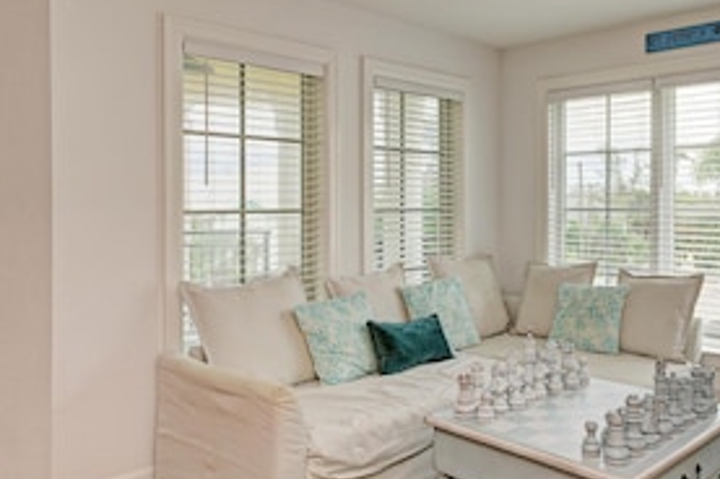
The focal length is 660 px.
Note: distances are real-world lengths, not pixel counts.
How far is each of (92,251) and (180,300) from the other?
0.45 m

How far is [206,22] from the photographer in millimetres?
3405

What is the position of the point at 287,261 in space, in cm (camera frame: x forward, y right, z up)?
(386, -35, -11)

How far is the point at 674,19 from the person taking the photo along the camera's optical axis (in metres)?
3.64

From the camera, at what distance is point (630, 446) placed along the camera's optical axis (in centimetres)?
206

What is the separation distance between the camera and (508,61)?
476 centimetres

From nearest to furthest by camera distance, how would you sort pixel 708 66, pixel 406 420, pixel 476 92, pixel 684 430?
pixel 684 430 < pixel 406 420 < pixel 708 66 < pixel 476 92

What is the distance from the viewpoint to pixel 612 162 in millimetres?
4172

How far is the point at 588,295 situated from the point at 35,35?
9.82 feet

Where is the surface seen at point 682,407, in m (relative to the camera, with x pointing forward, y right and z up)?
(2.28, 1.20, -0.63)

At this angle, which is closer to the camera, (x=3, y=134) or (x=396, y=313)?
(x=3, y=134)

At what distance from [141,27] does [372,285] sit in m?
1.72

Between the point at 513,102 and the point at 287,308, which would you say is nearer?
the point at 287,308

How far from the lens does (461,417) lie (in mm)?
2567

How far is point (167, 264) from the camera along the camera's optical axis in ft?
11.1

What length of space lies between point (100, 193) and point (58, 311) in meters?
0.51

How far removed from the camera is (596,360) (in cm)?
345

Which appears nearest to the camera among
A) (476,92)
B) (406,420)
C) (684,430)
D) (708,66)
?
(684,430)

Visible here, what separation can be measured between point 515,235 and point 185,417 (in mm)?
2637

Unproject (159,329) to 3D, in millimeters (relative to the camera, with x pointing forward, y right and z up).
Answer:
(3380, -864, -398)

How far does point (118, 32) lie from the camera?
10.5 ft

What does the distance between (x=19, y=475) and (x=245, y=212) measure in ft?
4.74

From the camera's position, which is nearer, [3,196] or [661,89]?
[3,196]
